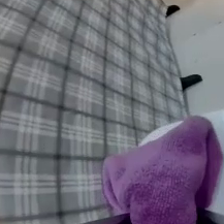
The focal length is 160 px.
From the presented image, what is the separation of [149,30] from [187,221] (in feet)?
2.228

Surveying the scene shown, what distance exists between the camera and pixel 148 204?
6.7cm

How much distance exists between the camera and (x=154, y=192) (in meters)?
0.068

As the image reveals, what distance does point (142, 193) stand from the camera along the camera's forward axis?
7.1cm

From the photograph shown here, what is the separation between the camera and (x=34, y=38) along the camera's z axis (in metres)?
0.259

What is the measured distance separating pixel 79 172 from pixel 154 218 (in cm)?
18.0

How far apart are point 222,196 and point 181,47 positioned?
2.732ft

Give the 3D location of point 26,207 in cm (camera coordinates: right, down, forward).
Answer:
(-10.7, 10.5, 16.4)

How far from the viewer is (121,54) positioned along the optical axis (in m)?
0.416

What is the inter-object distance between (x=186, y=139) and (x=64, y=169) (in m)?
0.183

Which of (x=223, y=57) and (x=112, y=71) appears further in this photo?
(x=223, y=57)

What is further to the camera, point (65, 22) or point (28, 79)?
point (65, 22)

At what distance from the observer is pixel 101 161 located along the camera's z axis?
10.15 inches

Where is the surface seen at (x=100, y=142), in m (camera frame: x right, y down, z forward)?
(-0.021, 0.053, 0.272)

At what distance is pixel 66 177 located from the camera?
0.211 metres

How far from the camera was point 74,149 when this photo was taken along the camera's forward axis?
0.779ft

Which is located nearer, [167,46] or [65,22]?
[65,22]
